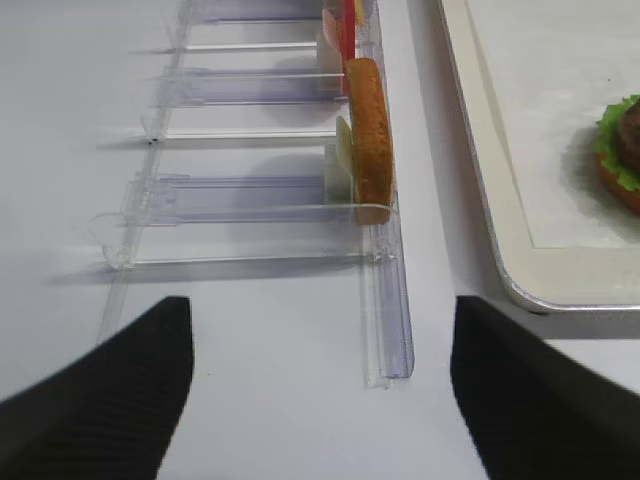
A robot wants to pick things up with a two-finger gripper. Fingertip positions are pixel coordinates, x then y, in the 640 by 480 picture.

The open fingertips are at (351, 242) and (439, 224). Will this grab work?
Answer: No

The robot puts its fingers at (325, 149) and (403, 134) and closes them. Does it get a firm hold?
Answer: Yes

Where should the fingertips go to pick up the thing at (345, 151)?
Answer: [[325, 140], [401, 131]]

